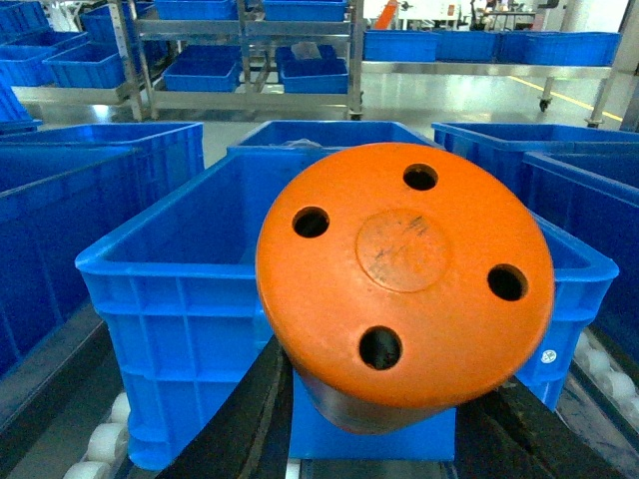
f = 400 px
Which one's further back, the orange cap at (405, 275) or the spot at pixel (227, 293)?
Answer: spot at pixel (227, 293)
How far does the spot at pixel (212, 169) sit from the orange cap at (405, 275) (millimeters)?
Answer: 464
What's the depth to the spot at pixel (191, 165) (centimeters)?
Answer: 95.6
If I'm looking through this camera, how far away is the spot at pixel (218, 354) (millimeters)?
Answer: 247
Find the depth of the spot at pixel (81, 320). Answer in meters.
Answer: 0.430
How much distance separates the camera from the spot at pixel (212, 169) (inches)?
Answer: 19.2
